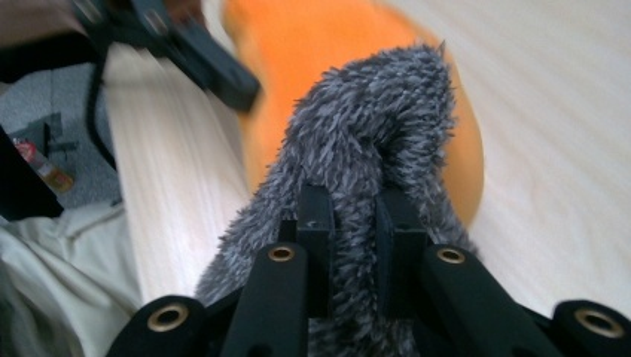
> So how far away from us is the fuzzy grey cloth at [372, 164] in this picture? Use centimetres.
9
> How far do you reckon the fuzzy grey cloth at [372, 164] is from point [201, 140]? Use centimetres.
19
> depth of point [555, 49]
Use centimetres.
27
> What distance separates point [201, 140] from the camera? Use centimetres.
25
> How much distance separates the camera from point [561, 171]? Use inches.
8
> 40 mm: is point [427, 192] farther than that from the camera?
Yes.
